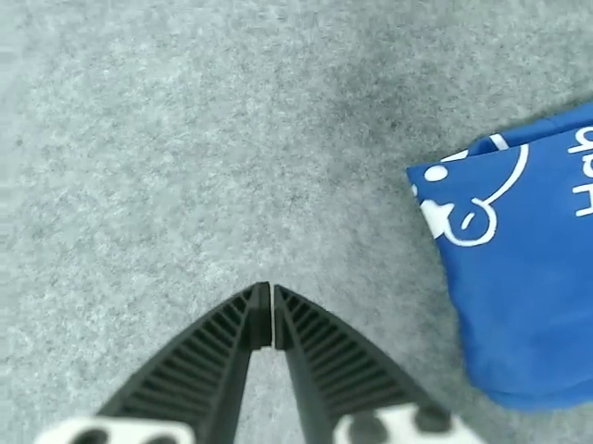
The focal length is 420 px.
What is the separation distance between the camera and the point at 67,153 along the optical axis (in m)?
0.29

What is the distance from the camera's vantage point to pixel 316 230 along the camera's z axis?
0.890ft

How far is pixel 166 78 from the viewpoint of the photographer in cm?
28.4

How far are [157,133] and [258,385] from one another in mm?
180

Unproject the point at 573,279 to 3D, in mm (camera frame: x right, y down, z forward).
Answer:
(154, 32, 232)

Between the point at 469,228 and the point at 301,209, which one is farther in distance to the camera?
the point at 301,209

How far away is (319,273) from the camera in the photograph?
27.0cm

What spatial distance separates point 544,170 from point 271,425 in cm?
22.5

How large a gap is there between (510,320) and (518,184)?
7.6 cm

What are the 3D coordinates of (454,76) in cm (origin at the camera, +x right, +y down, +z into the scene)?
(10.1, -9.3, 26.6)

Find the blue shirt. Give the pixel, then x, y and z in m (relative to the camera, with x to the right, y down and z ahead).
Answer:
(529,277), at (0.131, 0.031, 0.234)

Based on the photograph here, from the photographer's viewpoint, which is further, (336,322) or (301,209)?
(301,209)

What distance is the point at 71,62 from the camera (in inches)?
11.45

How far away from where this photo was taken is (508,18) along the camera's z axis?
0.866 ft

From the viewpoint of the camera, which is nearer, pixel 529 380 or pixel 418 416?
pixel 418 416

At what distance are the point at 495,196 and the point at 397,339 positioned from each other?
0.10 metres

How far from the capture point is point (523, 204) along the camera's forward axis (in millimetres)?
236

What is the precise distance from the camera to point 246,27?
0.28 metres
